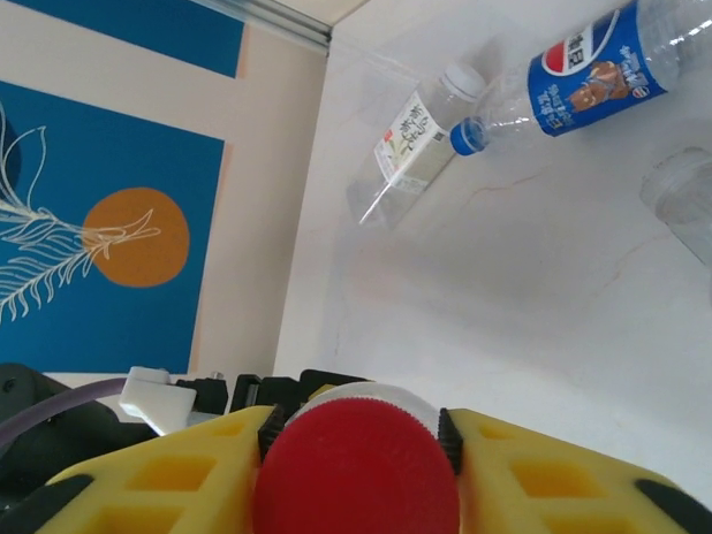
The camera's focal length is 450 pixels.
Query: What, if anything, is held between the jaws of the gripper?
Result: An object with a red cap
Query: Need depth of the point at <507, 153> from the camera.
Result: 0.398 metres
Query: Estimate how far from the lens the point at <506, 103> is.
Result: 0.347 metres
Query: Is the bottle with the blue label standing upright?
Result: No, it is lying on its side.
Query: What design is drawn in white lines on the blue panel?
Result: A feathery, leaf-like plant design
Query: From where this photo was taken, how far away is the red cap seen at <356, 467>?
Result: 0.068 metres
